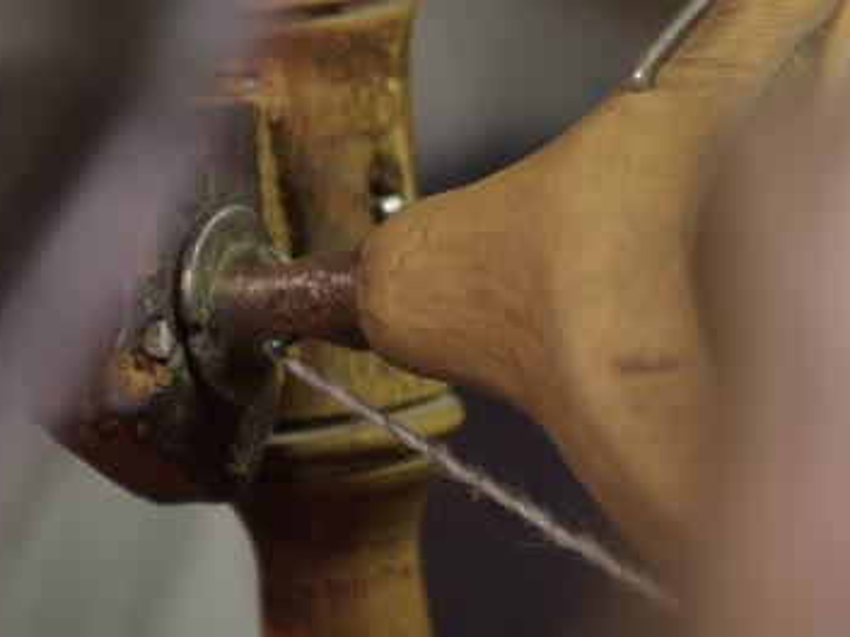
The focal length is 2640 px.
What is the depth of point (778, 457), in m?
0.36
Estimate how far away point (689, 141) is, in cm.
39.4
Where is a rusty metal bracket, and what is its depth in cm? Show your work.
Pixel: (160, 360)
Endpoints: (146, 495), (233, 100)
Span in pixels = √((233 - 146)² + (495 - 100)²) = 404 px
Actual span ≈ 7.5 cm
Depth = focal length × actual span / span in pixels = 2640 × 7.5 / 404 = 49.0 cm
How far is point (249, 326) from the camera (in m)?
0.49
